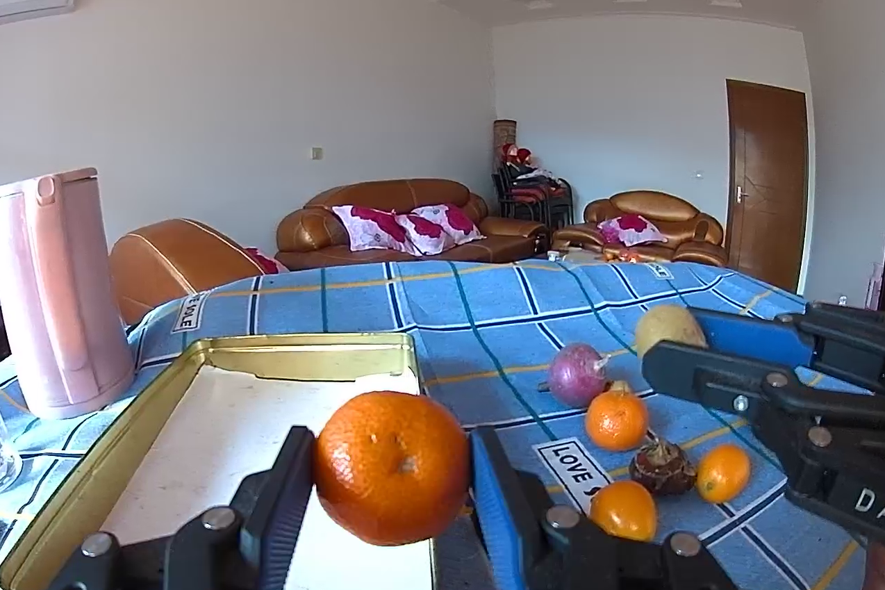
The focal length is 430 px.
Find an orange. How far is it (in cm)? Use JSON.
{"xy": [390, 470], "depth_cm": 10.1}
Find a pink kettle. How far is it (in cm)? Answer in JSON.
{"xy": [73, 360], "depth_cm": 27.3}
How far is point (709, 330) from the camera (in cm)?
12.6
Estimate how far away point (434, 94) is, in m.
3.49
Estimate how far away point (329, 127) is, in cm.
282.4
